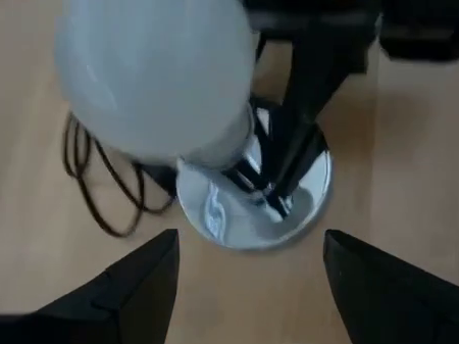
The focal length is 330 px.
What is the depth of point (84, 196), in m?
0.256
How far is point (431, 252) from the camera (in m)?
0.166
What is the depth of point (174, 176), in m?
0.226
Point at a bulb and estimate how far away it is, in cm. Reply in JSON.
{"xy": [154, 55], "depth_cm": 8.1}
